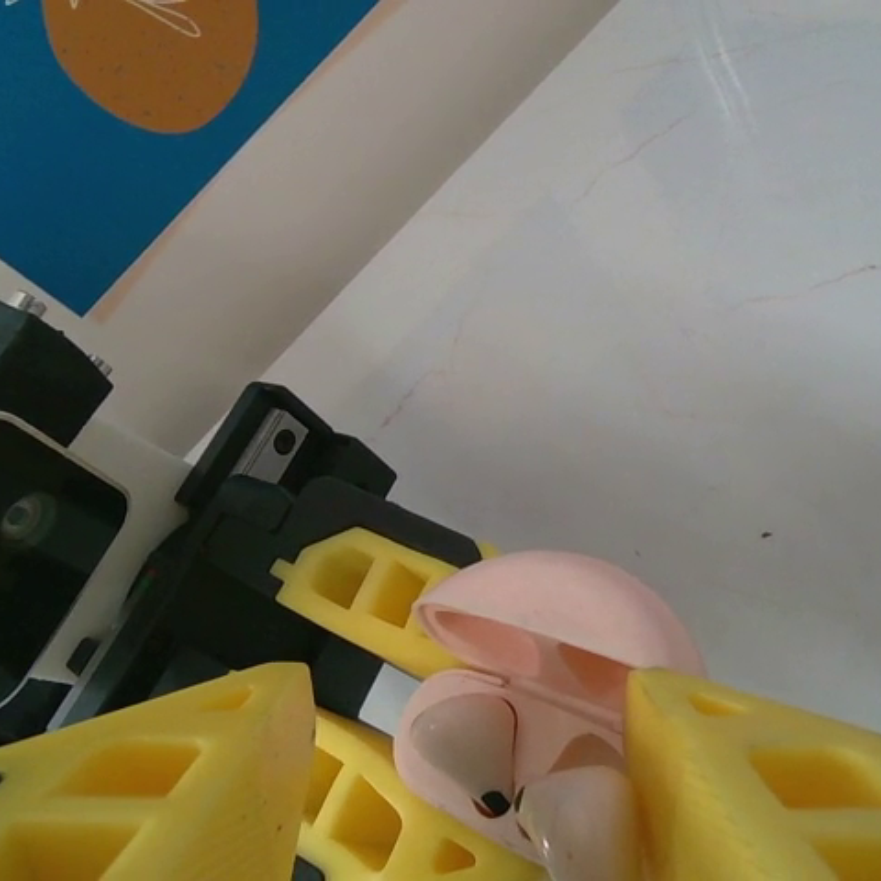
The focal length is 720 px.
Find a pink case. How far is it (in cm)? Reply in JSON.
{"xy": [551, 628], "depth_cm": 9.7}
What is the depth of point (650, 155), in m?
0.47
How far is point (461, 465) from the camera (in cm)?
41.6
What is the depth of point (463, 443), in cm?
42.6
